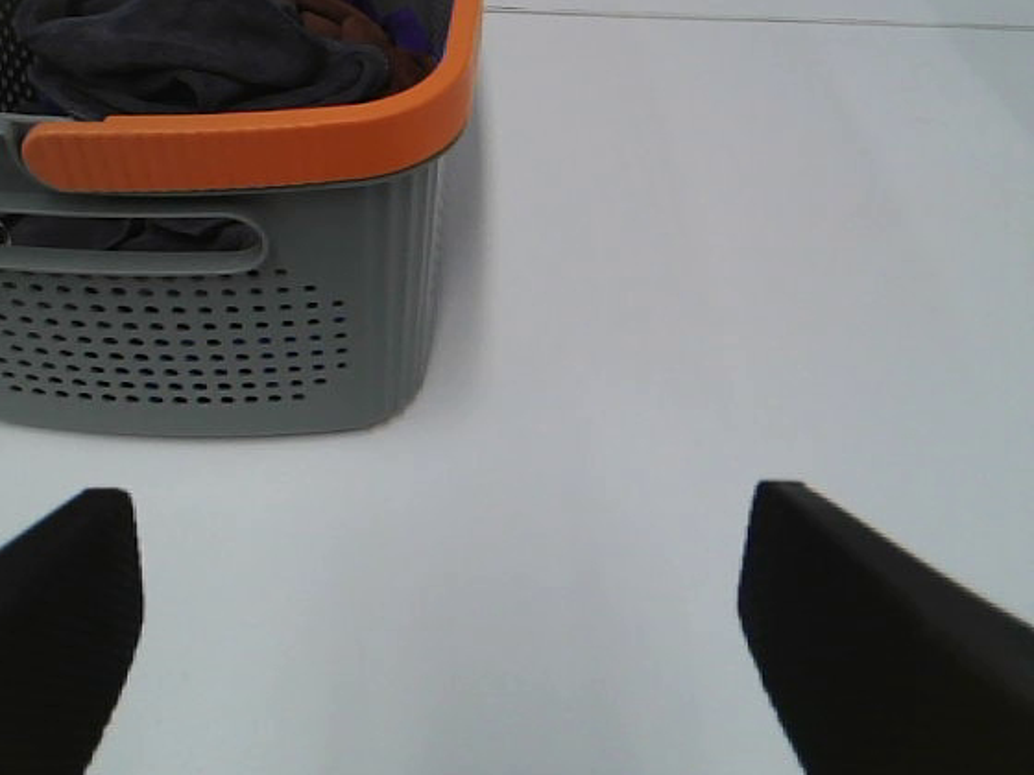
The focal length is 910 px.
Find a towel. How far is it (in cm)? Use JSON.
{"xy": [176, 37], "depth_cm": 45.4}
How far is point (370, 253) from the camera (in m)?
0.340
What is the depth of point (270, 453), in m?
0.427
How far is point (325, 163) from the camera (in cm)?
29.3
